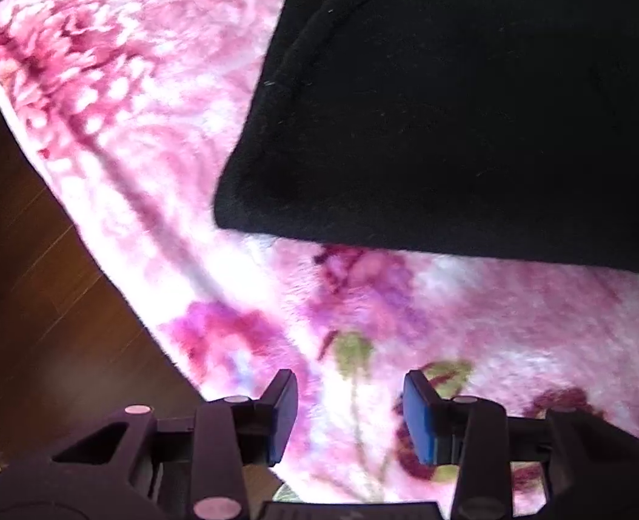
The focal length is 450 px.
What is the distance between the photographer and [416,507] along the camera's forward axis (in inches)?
2.37

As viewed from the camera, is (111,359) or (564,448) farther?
(111,359)

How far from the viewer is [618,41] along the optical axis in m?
0.27

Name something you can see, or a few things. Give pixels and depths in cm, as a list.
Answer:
- blanket (128,125): 25.7 cm

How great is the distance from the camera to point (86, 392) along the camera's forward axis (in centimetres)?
70.9

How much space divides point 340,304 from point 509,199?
101 mm

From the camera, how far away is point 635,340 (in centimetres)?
20.2

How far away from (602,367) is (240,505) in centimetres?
20.9

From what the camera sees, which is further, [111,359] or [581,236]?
[111,359]

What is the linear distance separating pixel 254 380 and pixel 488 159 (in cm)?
16.2

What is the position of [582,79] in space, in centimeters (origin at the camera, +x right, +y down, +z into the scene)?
(17.3, -12.2, 24.9)

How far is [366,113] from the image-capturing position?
234mm

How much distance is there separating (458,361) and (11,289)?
89.8cm

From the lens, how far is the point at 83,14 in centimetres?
29.8

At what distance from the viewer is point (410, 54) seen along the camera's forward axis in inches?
9.75

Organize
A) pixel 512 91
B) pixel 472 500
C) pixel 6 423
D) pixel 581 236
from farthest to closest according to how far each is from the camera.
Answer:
pixel 6 423
pixel 512 91
pixel 581 236
pixel 472 500

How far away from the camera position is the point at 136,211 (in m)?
0.24

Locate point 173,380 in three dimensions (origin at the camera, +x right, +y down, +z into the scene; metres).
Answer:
(-0.247, 0.198, 0.714)
